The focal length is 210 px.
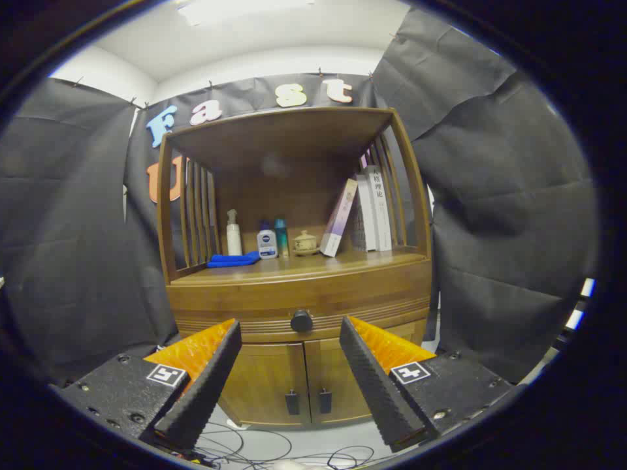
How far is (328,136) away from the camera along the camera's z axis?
54.3 cm

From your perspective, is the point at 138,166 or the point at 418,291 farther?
the point at 138,166

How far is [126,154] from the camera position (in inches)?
31.56

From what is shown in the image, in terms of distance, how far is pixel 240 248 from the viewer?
2.170 feet

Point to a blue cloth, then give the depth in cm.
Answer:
(233, 260), 58.5 cm

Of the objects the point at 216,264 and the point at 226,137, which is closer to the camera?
the point at 226,137

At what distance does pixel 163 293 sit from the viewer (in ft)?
3.107

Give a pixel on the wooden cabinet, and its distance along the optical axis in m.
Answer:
[298,293], 0.356 m

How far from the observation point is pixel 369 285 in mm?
363

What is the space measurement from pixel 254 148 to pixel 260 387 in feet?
2.448

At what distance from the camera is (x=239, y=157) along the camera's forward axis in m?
0.618

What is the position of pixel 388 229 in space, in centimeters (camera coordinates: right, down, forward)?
(20.4, -1.8, 54.7)

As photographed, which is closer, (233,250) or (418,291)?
(418,291)

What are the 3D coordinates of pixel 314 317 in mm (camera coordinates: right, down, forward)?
(5, 172, 356)

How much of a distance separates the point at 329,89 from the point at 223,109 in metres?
0.702

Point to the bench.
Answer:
[350, 262]

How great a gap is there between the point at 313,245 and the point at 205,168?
19.28 inches

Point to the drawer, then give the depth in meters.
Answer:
(258,303), 0.352 meters

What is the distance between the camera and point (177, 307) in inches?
13.35

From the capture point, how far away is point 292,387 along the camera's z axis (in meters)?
0.349

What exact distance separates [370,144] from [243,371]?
787 mm
